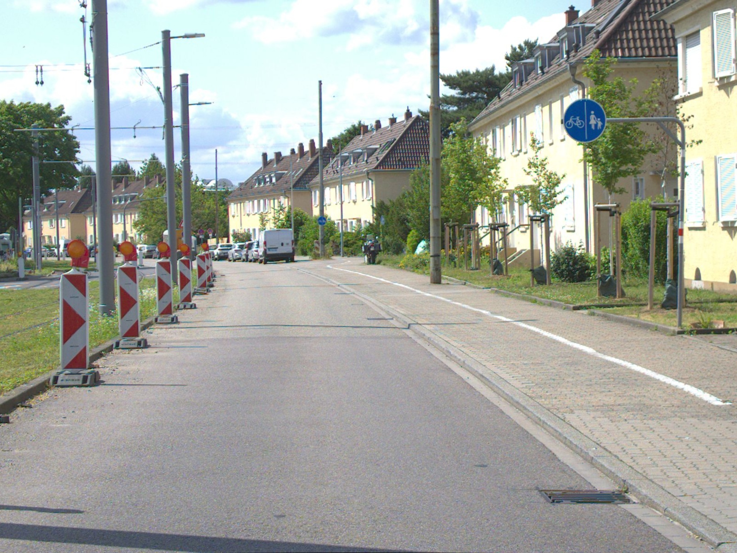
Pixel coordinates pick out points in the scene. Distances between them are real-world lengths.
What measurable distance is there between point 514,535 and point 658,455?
2.94 m

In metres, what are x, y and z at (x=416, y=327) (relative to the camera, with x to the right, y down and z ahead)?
(0.81, 0.86, 26.50)

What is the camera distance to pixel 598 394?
14.5 meters

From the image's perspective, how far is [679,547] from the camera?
7.91 metres

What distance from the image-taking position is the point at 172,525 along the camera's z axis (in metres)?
8.36

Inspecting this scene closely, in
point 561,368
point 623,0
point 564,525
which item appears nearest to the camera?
point 564,525

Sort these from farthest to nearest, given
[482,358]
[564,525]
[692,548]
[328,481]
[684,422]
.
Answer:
[482,358]
[684,422]
[328,481]
[564,525]
[692,548]

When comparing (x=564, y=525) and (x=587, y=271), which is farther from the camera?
(x=587, y=271)

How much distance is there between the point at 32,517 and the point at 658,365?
32.8 feet

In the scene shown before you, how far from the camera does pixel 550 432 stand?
12.6 meters

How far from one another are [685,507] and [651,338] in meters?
12.2

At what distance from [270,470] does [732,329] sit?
12252 mm

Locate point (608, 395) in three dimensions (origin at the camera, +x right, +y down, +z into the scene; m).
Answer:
(2.19, 1.08, 14.43)

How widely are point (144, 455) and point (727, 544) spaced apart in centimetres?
473

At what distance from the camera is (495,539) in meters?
8.08

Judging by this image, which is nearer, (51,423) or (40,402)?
(51,423)

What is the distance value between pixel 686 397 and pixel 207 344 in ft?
32.5

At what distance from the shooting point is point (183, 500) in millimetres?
9350

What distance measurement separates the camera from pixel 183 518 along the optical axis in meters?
8.65

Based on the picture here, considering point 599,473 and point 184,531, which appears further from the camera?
point 599,473

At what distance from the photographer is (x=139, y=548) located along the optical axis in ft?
25.7

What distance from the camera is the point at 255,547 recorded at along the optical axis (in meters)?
7.79

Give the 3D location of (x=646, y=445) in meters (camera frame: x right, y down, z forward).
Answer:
(1.99, 1.20, 11.33)
